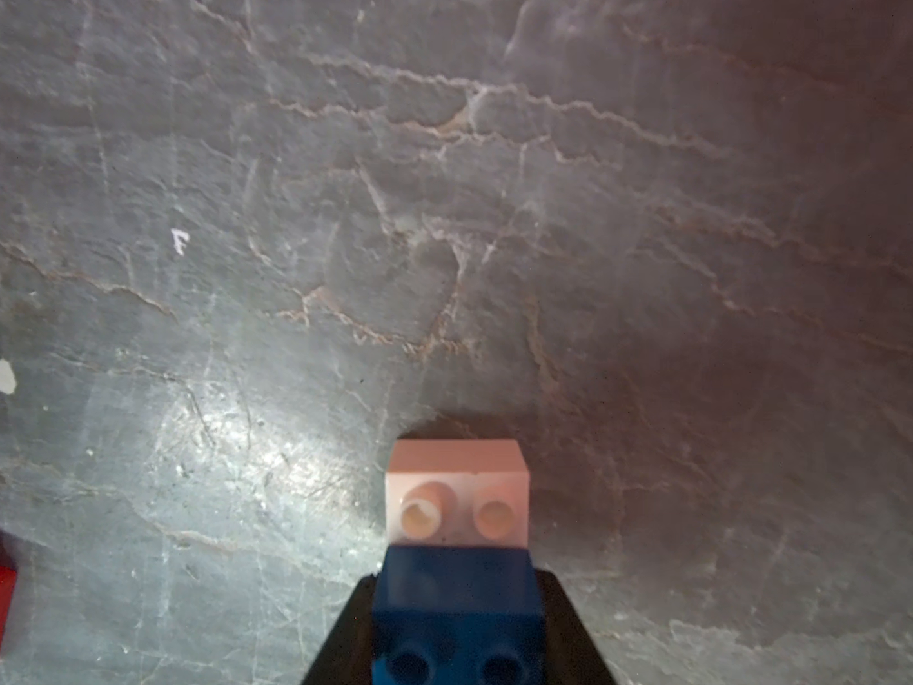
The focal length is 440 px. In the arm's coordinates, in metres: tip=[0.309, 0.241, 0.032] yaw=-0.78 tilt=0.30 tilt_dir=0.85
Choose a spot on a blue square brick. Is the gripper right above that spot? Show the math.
Blue square brick: at (456, 633)
Where the gripper would land: (448, 604)
Offset right in the image ≈ 0.002 m
Offset up in the image ≈ 0.006 m (measured in the arm's xy plane; from this camera angle, the point appears below the landing spot)
Image right, in the arm's axes = (cos(yaw), sin(yaw)) = (cos(-0.78), sin(-0.78)) = (0.711, -0.703)
Image up, in the arm's axes = (-sin(yaw), cos(yaw)) = (0.703, 0.711)
Move = offset right * image right + offset up * image up = 0.002 * (0.711, -0.703) + 0.006 * (0.703, 0.711) = (0.006, 0.003) m
Target = tip + move = (0.309, 0.241) + (0.006, 0.003) = (0.315, 0.244) m
Length of the move = sqrt(0.006^2 + 0.003^2) = 0.007 m
Lined up (within 0.02 m)? 0.007 < 0.02, so yes
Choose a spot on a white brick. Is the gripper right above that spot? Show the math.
White brick: at (456, 487)
Where the gripper would land: (448, 604)
Offset right in the image ≈ 0.002 m
Offset up in the image ≈ 0.024 m
Image right, in the arm's axes = (cos(yaw), sin(yaw)) = (cos(-0.78), sin(-0.78)) = (0.711, -0.703)
Image up, in the arm's axes = (-sin(yaw), cos(yaw)) = (0.703, 0.711)
Move = offset right * image right + offset up * image up = 0.002 * (0.711, -0.703) + 0.024 * (0.703, 0.711) = (0.018, 0.016) m
Target = tip + move = (0.309, 0.241) + (0.018, 0.016) = (0.327, 0.257) m
Length of the move = sqrt(0.018^2 + 0.016^2) = 0.024 m
Lined up (within 0.02 m)? 0.024 >= 0.02, so no
